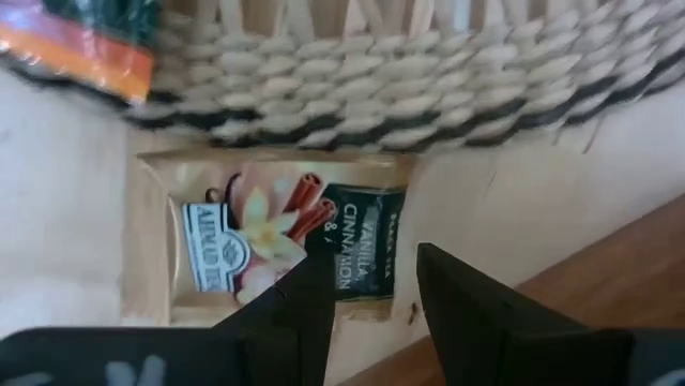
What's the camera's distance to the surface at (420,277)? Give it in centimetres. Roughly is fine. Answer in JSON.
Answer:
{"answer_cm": 10}
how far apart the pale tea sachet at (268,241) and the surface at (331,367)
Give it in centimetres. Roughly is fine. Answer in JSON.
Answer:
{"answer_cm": 6}
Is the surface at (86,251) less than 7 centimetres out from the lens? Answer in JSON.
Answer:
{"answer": false}
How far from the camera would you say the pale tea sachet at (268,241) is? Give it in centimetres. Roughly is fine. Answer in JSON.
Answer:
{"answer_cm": 10}
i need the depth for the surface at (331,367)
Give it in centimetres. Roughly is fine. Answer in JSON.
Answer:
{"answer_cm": 14}
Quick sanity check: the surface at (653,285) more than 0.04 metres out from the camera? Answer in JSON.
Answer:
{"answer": true}
